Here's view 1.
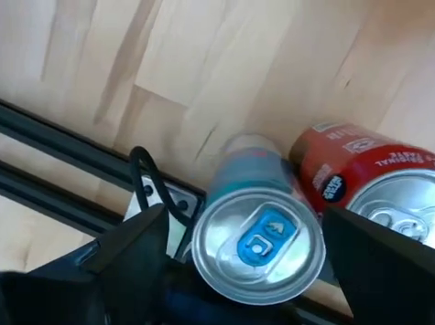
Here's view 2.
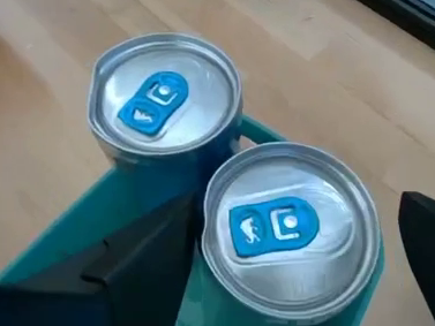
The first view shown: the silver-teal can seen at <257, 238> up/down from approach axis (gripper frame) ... Down by 0.5 inches
